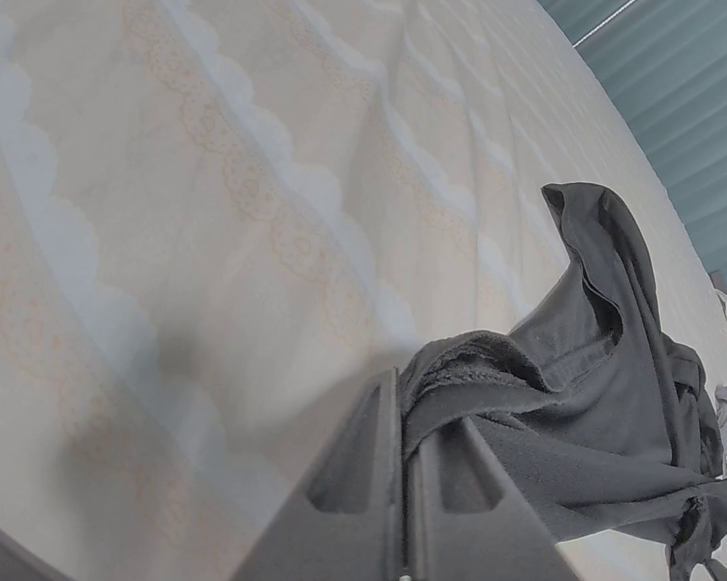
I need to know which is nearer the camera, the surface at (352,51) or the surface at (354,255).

Closer: the surface at (354,255)

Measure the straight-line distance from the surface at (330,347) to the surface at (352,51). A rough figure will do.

approx 15 cm

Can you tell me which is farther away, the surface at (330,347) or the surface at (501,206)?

The surface at (501,206) is further away.

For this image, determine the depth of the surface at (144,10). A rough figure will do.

Estimated at 10 cm.

